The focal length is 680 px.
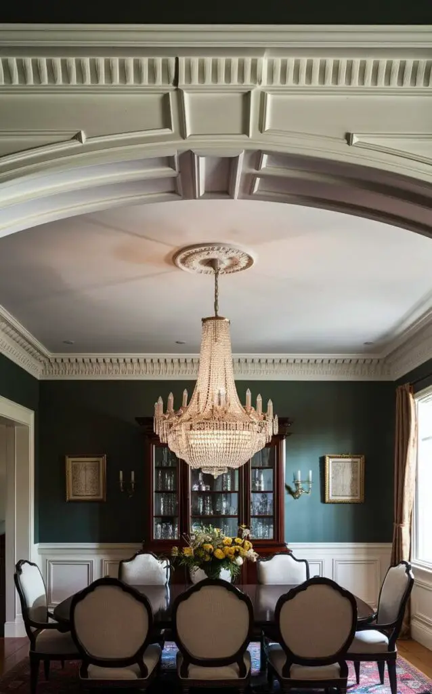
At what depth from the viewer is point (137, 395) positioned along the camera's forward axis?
7.52 metres

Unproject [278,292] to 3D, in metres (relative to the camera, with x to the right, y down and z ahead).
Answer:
(0.45, -0.39, 4.93)

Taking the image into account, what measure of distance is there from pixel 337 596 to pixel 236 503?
123 inches

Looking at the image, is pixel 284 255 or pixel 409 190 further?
pixel 284 255

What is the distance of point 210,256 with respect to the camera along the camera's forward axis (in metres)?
4.11

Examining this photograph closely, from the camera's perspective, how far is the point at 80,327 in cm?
606

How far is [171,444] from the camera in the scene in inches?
186

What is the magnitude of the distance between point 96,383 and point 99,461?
2.78ft

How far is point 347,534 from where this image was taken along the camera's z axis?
738 centimetres

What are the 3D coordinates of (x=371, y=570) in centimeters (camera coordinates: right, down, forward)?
(167, 239, 734)

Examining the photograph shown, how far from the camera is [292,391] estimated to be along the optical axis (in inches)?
299

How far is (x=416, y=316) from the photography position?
5.63 meters

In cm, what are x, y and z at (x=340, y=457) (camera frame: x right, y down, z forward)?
(135, 120, 744)

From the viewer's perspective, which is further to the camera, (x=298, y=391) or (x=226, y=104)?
(x=298, y=391)

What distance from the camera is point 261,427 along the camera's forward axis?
4676 millimetres

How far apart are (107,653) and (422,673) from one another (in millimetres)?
2730

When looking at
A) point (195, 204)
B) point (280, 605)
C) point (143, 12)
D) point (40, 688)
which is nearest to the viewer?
point (143, 12)

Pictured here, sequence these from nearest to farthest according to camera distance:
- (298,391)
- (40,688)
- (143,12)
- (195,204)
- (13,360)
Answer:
(143,12)
(195,204)
(40,688)
(13,360)
(298,391)

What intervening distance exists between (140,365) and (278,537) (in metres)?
2.33

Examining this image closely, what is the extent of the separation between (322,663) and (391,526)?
3592 millimetres

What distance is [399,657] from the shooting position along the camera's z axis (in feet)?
19.1

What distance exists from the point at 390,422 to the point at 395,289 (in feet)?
9.90

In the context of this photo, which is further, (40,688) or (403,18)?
(40,688)
